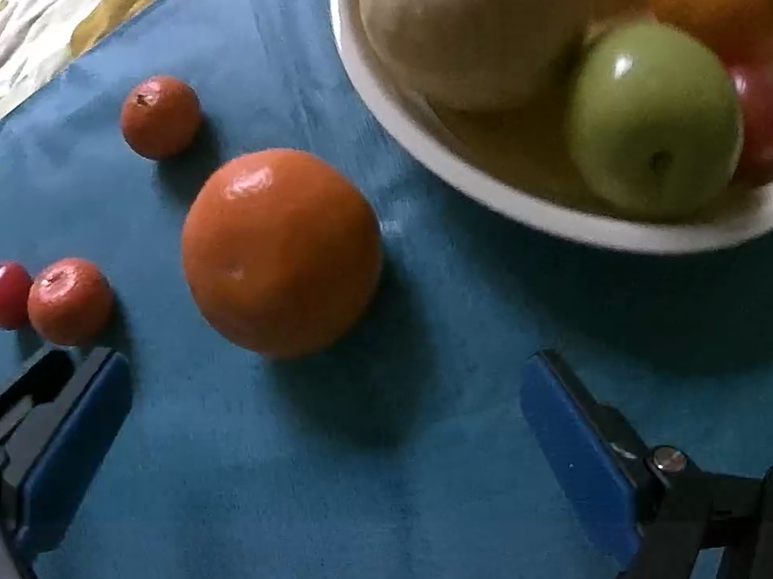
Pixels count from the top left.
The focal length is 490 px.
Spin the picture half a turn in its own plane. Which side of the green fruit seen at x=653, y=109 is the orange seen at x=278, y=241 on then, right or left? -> Right
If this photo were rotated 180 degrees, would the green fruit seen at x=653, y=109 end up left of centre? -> Yes
